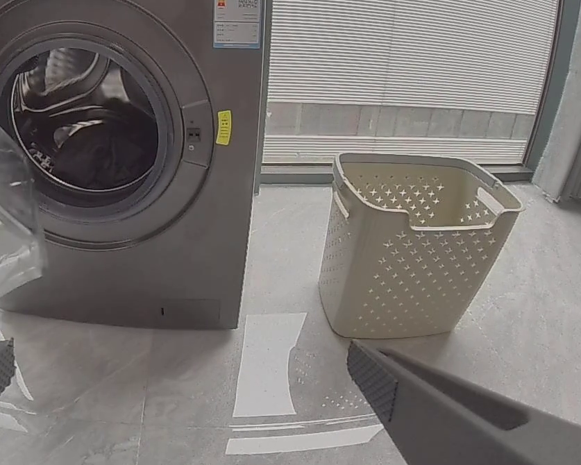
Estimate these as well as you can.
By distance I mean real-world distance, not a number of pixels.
What is the direct line distance between pixel <285, 430> and pixel <98, 284>? Reply in plain English. Answer: Roughly 45.6 cm in a straight line.
How far away does pixel <203, 245> sit from the point where this was shot? Reply in plain English. Answer: About 64.3 cm from the camera.
What distance separates pixel <285, 430> from the camera? Reply in plain English. Answer: The camera is 64.9 cm from pixel <285, 430>.
From where this photo was taken, how far away is pixel <314, 90>? Reply in plain English. Answer: Around 128.3 cm.
how much behind pixel <9, 96> is pixel <184, 228>
Reply in plain English. Answer: The gap is 19.2 cm.
What distance separates pixel <164, 259> from pixel <184, 228>? Reply in plain English. Answer: roughly 8.3 cm
How far does the camera sit from pixel <98, 284>? Reply in plain English. Answer: The camera is 66.1 cm from pixel <98, 284>.
Tell me the distance from the camera to pixel <164, 259>. Reply in plain English. Answer: The depth is 64.8 cm.
